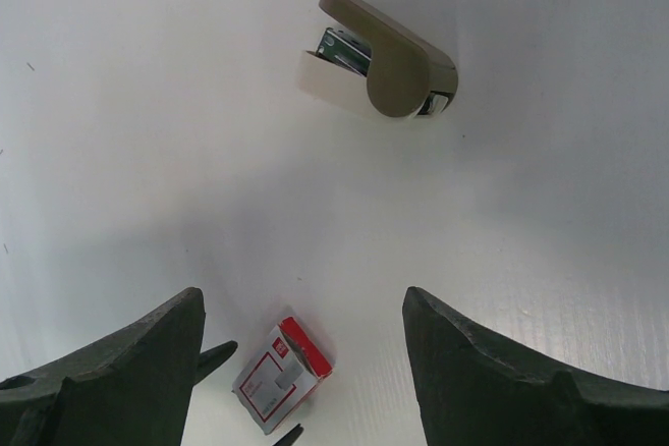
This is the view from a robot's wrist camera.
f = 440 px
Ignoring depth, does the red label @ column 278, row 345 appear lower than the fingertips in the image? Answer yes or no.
Yes.
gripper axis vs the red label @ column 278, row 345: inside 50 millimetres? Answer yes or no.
No.
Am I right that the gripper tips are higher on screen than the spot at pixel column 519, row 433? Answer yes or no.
Yes.
